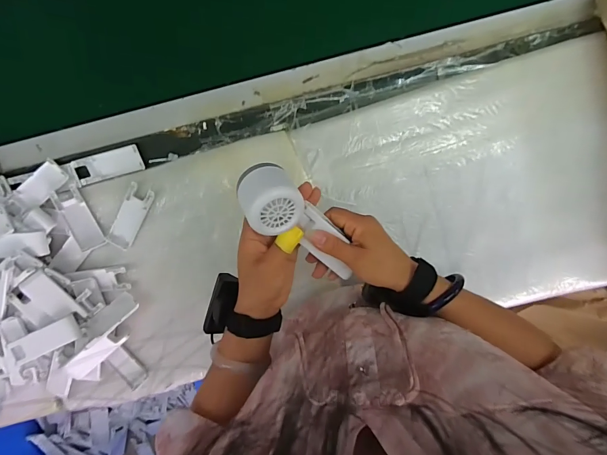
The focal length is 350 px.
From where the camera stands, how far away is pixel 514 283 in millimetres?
559

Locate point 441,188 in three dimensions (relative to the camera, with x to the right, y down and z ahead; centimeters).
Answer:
(21.8, -6.1, 54.8)

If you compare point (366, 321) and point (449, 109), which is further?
point (449, 109)

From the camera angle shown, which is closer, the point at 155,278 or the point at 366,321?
the point at 366,321

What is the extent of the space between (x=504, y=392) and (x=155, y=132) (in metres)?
0.548

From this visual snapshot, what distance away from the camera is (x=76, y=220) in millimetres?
545

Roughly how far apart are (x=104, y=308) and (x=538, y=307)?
1286 millimetres

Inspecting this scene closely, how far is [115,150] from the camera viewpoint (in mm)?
537

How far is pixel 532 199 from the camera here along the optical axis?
0.535 m

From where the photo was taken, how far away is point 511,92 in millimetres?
512

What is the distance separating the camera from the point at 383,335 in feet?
1.122

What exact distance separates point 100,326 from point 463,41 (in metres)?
0.713

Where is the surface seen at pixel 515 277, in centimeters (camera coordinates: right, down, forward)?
(34.0, 8.0, 55.9)

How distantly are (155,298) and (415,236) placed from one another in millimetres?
436

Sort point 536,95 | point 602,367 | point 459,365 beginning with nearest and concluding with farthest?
point 459,365
point 602,367
point 536,95

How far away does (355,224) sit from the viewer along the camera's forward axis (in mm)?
387

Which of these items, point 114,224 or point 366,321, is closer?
point 366,321

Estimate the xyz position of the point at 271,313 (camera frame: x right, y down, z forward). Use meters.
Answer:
(-0.036, 0.096, 0.389)

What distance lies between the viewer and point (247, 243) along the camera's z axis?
378 millimetres

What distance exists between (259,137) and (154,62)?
0.345 metres

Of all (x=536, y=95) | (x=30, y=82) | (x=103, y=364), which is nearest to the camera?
(x=536, y=95)

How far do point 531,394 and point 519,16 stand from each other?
532 millimetres

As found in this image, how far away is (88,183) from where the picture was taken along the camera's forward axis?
21.62 inches
